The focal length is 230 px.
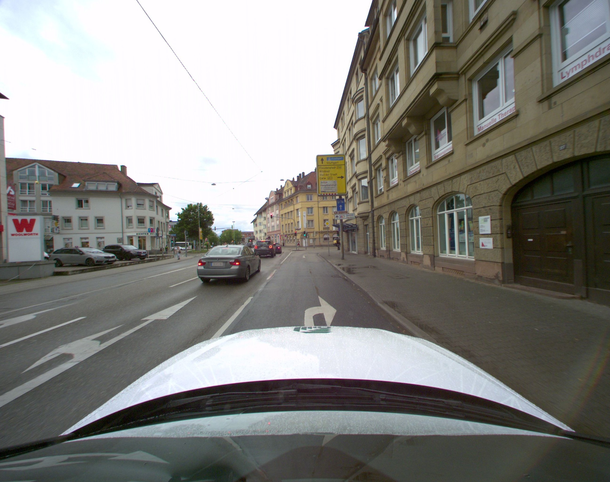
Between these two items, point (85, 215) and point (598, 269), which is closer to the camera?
point (598, 269)

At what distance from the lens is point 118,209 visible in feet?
134

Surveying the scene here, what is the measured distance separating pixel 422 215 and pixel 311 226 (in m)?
48.1

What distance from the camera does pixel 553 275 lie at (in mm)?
5157

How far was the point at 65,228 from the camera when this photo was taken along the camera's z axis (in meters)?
38.2

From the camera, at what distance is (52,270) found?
541 inches

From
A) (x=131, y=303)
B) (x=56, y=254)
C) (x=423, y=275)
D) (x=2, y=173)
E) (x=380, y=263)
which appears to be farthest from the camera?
(x=2, y=173)

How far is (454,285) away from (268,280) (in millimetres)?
6407

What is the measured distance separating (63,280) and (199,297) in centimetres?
1173

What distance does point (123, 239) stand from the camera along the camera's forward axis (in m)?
40.9

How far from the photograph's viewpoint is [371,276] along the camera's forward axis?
9295mm

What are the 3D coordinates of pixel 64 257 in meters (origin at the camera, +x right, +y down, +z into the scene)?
(-18.84, 1.36, 17.58)

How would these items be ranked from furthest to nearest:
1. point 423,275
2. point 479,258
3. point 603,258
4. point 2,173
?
1. point 2,173
2. point 423,275
3. point 479,258
4. point 603,258

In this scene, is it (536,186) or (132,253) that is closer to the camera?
(536,186)

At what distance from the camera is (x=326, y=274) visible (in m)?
10.7

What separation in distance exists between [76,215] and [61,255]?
29672mm

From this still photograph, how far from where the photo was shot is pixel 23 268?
1270 cm

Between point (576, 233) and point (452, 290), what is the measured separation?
2.64 meters

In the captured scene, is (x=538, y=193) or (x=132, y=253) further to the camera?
(x=132, y=253)

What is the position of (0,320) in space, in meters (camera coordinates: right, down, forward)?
(-6.70, 1.74, 4.95)

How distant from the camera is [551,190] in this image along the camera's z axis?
622 cm

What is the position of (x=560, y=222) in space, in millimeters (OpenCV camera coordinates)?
(5430, -358, 4927)

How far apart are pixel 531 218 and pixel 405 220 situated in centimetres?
618
